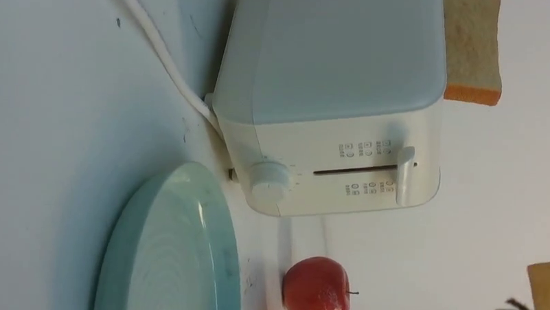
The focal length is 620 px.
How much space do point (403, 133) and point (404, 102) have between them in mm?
22

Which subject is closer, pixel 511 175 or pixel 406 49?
pixel 406 49

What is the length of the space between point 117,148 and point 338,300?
0.41 m

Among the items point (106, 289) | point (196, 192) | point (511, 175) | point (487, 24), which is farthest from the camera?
point (511, 175)

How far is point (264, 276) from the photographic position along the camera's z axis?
55.6 cm

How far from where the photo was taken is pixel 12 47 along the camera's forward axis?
0.705ft

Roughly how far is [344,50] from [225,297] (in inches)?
7.06

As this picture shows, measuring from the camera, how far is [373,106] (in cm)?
36.7

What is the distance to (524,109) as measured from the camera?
0.78 meters

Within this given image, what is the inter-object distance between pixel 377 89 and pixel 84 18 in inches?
7.10

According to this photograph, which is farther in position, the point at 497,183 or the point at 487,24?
the point at 497,183

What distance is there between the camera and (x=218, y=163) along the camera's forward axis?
1.405 feet

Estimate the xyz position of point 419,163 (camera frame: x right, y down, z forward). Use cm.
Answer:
(9.4, 0.5, 40.1)

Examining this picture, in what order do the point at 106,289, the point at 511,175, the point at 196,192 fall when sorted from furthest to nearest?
the point at 511,175, the point at 196,192, the point at 106,289

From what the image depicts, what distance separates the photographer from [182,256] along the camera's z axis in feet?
1.16

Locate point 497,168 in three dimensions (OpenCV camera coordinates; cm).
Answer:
(29.9, 1.8, 82.4)

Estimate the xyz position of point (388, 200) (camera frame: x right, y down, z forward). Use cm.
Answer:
(8.1, 3.2, 43.7)

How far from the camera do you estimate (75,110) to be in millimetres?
254

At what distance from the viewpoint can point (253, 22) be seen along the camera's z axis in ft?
1.42

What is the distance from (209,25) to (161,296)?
0.627 feet

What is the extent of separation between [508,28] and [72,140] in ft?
2.06

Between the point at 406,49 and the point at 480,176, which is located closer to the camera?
the point at 406,49

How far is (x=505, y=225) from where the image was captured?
2.822ft
